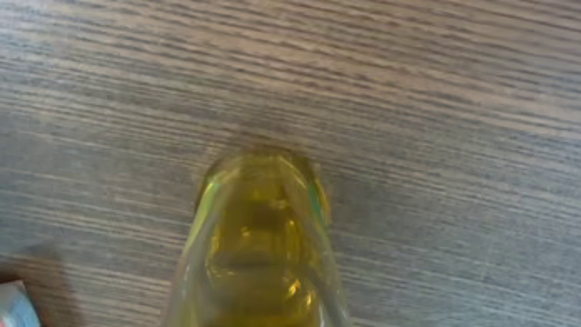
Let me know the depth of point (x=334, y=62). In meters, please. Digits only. 0.182
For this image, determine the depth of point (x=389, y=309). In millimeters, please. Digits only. 209
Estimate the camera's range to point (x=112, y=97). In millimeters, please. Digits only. 183
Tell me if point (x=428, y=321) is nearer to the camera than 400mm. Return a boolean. True
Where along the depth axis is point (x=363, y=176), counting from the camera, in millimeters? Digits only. 194
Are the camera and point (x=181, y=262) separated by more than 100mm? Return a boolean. True
